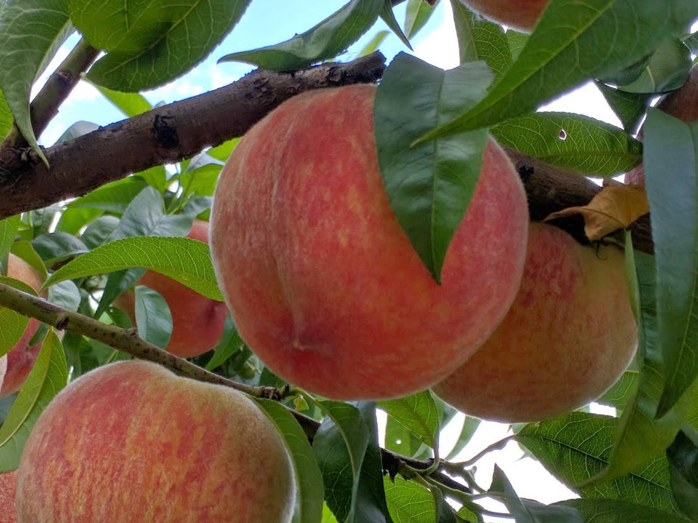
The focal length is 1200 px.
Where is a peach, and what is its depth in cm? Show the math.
Pixel: (353, 257)
Edges: (225, 167), (481, 343)
Apparent size = √((481 − 225)² + (343 − 167)²) = 311 px
Physical size ≈ 7.9 cm
Depth = focal length × physical size / apparent size = 1200 × 7.9 / 311 = 30.5 cm
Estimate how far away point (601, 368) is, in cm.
36.1
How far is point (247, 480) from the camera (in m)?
0.360
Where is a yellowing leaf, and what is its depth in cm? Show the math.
Pixel: (610, 209)
Edges: (545, 219), (647, 198)
Apparent size = √((647 − 545)² + (219 − 198)²) = 104 px
Physical size ≈ 2.9 cm
Depth = focal length × physical size / apparent size = 1200 × 2.9 / 104 = 33.5 cm
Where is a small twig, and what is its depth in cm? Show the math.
Pixel: (56, 90)
Edges: (11, 147), (91, 45)
Apparent size = √((91 − 11)² + (147 − 45)²) = 130 px
Physical size ≈ 3.8 cm
Depth = focal length × physical size / apparent size = 1200 × 3.8 / 130 = 35.1 cm
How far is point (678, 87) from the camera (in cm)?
36.1
